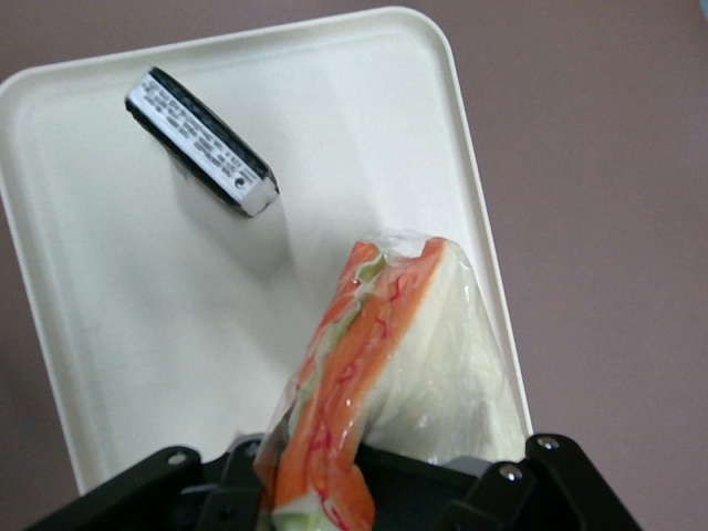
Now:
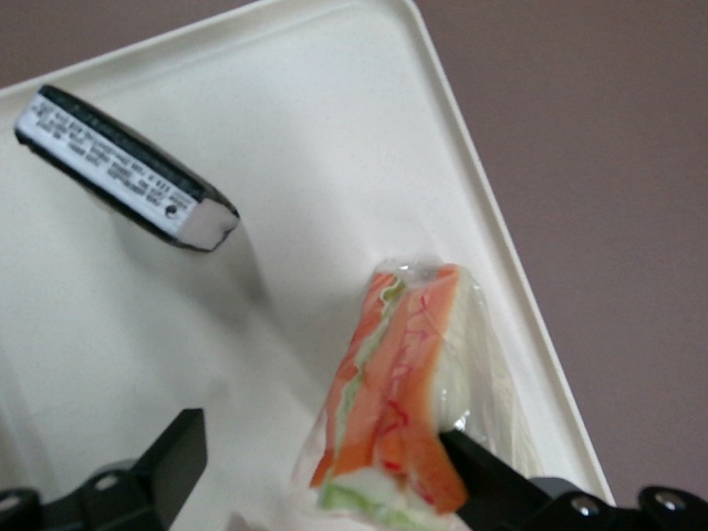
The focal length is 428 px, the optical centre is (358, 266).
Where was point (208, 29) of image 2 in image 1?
[276, 33]
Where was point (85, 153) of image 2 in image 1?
[179, 126]
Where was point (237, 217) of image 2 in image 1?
[277, 192]
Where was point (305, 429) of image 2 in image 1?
hidden
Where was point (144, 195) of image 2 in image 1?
[220, 166]
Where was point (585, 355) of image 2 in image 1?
[537, 347]
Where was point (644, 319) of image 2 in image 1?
[587, 326]
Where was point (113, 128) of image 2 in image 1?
[202, 110]
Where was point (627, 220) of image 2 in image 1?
[588, 245]
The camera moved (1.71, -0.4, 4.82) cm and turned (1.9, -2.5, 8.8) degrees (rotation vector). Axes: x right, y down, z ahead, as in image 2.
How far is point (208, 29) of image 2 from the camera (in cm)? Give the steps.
In image 1: (276, 33)
Lens distortion: small
Corrected for the turn = (276, 33) rotated by (-1.9, 2.5, -8.8) degrees = (264, 66)
Parallax in x = 264 - 208 = 56 px
Pixels from centre = 264 - 358 = -94 px
Depth = (focal length * move right - pixels from centre * move ahead) / parallax = (428 * 1.71 - (-94) * 4.82) / 56 = (731.88 - (-453.08)) / 56 = 1184.96 / 56 = 21.2 cm
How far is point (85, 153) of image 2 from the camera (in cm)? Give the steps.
In image 1: (179, 126)
Lens distortion: small
Corrected for the turn = (179, 126) rotated by (-1.9, 2.5, -8.8) degrees = (184, 171)
Parallax in x = 184 - 85 = 99 px
Pixels from centre = 184 - 358 = -174 px
Depth = (focal length * move right - pixels from centre * move ahead) / parallax = (428 * 1.71 - (-174) * 4.82) / 99 = (731.88 - (-838.68)) / 99 = 1570.56 / 99 = 15.9 cm
